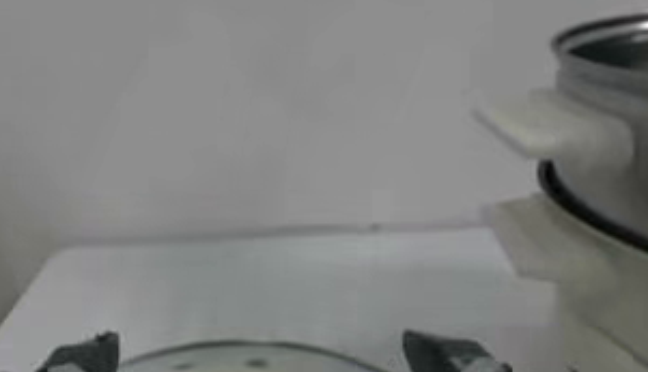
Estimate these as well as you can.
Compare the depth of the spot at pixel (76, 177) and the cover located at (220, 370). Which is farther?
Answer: the spot at pixel (76, 177)
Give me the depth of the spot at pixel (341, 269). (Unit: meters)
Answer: 0.635 m
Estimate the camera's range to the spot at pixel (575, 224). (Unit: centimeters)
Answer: 34.6 cm
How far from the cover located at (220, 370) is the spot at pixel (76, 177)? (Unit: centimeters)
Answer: 31.0 cm
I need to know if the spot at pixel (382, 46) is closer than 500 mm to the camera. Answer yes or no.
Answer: no
